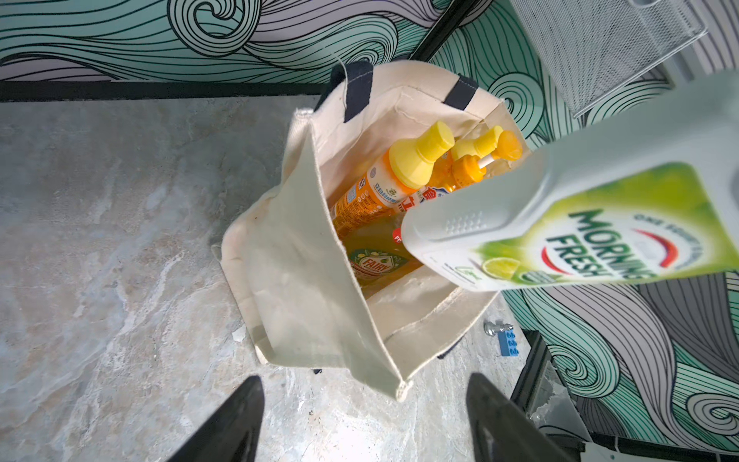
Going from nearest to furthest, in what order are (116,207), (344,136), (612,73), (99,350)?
(344,136), (99,350), (116,207), (612,73)

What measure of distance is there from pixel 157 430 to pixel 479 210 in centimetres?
34.1

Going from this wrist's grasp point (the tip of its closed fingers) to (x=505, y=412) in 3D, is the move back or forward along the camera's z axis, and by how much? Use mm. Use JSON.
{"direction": "back", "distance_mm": 22}

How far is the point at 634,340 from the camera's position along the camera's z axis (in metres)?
0.559

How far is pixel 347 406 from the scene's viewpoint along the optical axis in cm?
35.4

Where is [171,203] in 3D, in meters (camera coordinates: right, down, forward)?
(-0.235, -0.037, 0.316)

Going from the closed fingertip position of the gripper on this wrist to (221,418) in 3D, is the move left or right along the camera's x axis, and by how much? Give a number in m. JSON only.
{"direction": "left", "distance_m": 0.040}

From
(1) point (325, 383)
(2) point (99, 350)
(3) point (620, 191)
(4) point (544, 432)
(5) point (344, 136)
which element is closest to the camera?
(3) point (620, 191)

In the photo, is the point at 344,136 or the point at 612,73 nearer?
the point at 344,136

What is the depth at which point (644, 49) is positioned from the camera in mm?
385

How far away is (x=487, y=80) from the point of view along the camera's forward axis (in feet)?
1.941

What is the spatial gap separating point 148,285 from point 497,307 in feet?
2.179

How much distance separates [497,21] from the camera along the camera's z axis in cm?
54.3

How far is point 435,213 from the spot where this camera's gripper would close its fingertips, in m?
0.103

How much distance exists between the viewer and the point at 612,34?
15.90 inches

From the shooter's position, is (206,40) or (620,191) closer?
(620,191)

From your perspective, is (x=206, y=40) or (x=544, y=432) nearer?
(x=206, y=40)

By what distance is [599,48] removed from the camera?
418 millimetres

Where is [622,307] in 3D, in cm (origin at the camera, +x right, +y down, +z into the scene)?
(55.7, 14.3, 55.7)

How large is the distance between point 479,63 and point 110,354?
2.543 feet

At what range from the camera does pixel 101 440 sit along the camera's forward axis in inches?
8.97

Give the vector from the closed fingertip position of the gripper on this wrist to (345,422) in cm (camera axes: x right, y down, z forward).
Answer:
(-2.5, 18.3, 25.1)

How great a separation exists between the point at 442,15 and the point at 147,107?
0.615 metres

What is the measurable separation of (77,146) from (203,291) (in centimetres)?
20.0

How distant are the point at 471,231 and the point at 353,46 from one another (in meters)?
0.535

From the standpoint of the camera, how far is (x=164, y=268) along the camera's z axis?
0.291m

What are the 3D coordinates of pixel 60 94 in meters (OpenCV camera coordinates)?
(-0.354, -0.155, 0.301)
